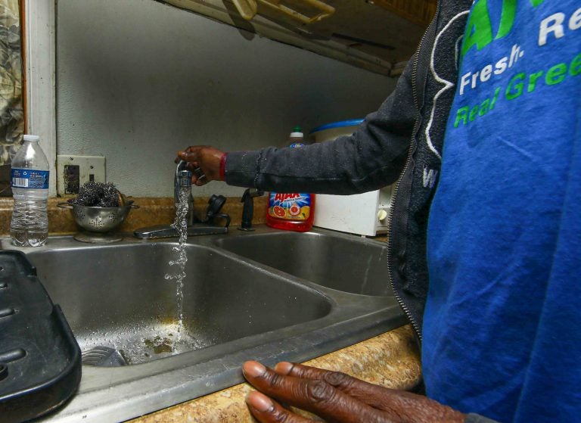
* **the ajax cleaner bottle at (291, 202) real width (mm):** 119
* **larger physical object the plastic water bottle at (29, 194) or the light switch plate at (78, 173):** plastic water bottle
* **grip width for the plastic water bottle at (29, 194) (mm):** 64
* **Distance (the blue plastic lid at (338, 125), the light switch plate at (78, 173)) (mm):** 610
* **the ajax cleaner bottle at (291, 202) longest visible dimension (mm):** 273
